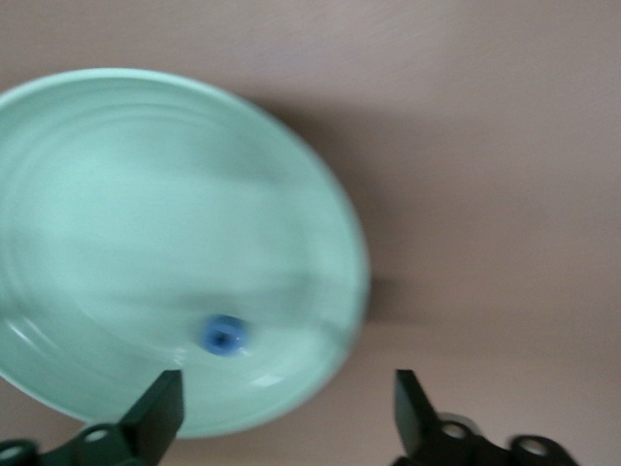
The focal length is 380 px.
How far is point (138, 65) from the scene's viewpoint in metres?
0.16

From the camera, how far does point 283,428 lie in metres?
0.26

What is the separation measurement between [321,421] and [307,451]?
1.26 inches

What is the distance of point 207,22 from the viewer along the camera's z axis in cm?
15.9

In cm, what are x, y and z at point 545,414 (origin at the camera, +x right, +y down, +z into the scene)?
(16.7, 12.7, 26.8)

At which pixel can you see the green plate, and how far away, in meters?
(117, 194), 0.181 meters

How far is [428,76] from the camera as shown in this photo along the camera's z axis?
17.2cm

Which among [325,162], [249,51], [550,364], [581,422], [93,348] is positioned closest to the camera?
[249,51]

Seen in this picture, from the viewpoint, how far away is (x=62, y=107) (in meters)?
0.15

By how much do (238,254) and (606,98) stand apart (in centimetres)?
19.8

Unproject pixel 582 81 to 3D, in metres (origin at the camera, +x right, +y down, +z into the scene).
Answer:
(0.128, -0.074, 0.177)

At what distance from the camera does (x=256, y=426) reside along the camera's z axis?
0.845ft

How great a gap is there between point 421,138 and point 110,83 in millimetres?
138

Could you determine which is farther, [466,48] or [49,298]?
[49,298]

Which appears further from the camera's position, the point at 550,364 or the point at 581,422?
the point at 581,422

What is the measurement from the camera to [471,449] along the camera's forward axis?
0.10 meters

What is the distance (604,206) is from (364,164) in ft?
0.45

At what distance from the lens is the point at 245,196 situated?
0.18 metres
